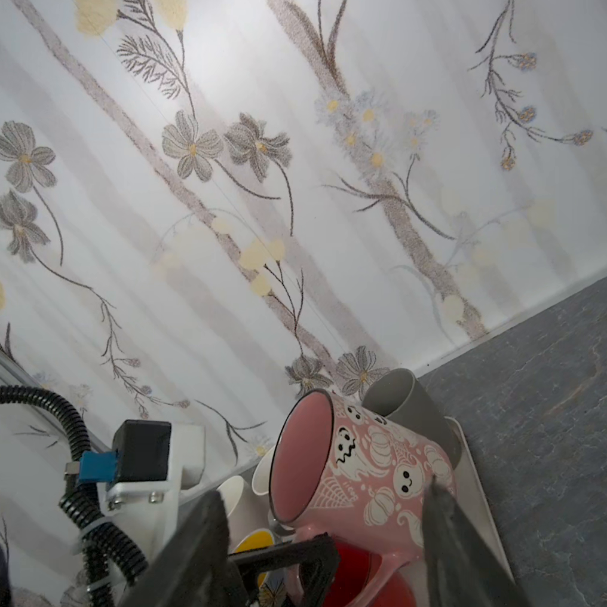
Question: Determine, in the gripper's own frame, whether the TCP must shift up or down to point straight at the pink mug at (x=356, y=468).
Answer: Down.

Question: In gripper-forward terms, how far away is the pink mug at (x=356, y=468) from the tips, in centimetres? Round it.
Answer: 13 cm.

